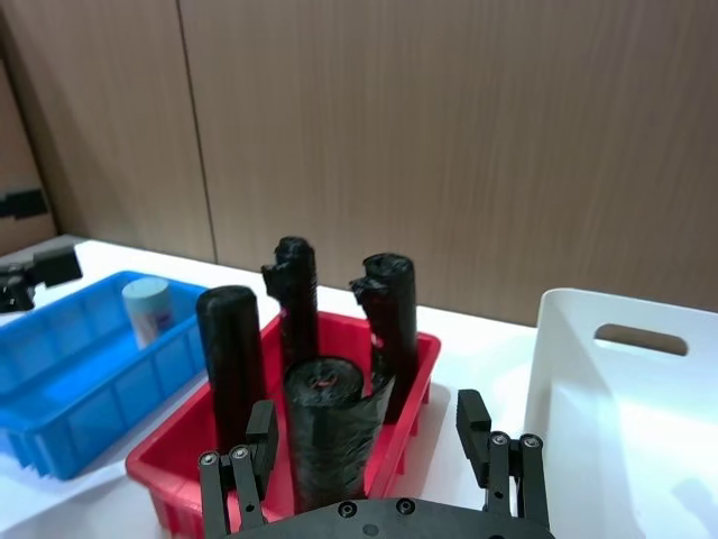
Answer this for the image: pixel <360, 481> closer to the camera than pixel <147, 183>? Yes
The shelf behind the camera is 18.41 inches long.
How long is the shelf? The shelf is 18.41 inches long.
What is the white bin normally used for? Holding or carrying things
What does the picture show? A robot gripper faces a red basket holding black plastic rolls, with a blue basket to the left and a white bin to the right on a white table.
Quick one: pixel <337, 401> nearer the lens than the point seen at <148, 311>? Yes
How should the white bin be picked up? By its cut-out handle
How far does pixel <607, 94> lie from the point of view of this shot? 45.6 centimetres
